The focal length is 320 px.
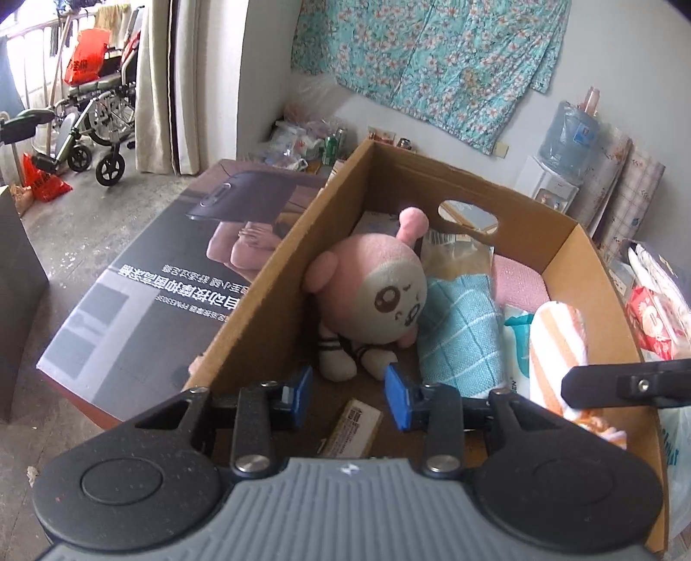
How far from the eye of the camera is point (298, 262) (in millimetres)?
197

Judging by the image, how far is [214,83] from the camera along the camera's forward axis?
3.601 ft

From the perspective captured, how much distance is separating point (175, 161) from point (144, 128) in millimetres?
241

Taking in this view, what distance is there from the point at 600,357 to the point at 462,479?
0.267 meters

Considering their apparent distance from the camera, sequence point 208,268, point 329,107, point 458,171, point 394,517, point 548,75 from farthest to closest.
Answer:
point 329,107 → point 548,75 → point 208,268 → point 458,171 → point 394,517

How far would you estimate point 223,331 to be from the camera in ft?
0.462

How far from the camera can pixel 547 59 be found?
1.099m

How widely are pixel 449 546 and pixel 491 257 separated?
37.8 centimetres

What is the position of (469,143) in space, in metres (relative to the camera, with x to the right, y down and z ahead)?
(0.674, -0.858, 1.577)

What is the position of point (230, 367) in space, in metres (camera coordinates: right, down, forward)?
(-0.053, 0.032, 0.137)

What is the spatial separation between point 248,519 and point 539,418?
78 mm

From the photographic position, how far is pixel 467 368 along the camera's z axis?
234 millimetres

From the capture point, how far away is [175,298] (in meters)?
0.345

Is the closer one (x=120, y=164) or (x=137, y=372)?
(x=137, y=372)

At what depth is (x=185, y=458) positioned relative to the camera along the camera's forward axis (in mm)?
57

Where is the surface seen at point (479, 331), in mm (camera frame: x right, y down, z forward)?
(104, 27, 242)

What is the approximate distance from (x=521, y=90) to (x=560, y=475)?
6.149ft

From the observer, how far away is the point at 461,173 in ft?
1.125

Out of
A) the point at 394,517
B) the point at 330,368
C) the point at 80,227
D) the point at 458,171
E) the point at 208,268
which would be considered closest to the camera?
the point at 394,517

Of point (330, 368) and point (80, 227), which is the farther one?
point (80, 227)

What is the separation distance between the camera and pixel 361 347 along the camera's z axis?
0.265 metres

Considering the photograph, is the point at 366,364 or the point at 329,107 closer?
the point at 366,364

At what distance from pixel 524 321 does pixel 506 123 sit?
1650mm
